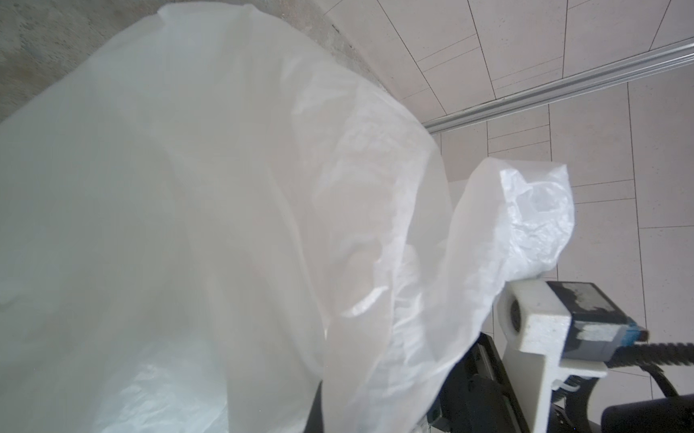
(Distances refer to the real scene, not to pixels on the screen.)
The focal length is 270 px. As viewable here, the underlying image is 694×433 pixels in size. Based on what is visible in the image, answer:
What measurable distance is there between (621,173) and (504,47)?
377 mm

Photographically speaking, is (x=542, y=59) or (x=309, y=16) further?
(x=542, y=59)

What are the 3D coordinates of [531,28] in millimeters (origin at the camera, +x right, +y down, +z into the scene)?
(347, -329, 552)

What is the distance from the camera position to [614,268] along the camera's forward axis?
0.630m

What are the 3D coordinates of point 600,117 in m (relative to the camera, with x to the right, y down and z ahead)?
(0.584, -0.212, 0.674)

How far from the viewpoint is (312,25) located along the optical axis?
45.1 centimetres

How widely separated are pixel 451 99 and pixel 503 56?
152 millimetres

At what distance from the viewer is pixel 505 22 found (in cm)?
53.9

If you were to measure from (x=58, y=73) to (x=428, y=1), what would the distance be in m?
0.525

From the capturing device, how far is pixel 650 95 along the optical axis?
63.8 cm

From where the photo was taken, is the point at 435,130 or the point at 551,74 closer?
the point at 551,74

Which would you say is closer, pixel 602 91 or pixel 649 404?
pixel 649 404

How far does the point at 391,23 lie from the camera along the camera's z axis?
53.6 cm

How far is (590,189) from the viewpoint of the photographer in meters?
0.668

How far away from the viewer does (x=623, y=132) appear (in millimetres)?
652

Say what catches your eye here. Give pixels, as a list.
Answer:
- bag (207,231)

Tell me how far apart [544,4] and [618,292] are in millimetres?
574

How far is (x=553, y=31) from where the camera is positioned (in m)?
0.558
